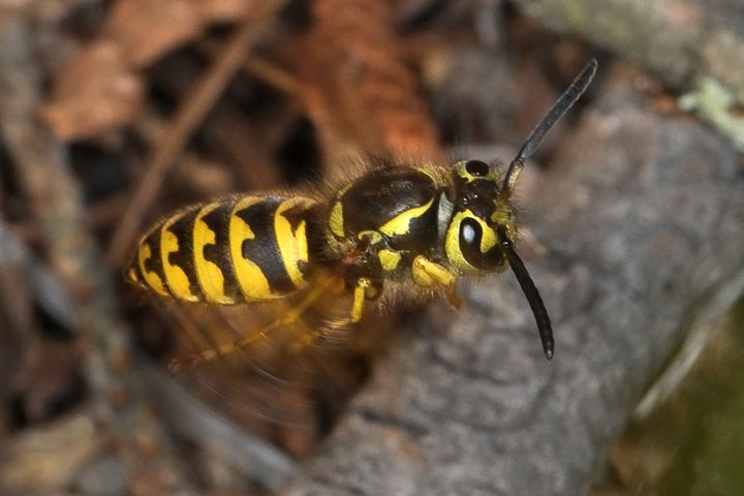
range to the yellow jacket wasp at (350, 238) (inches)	2
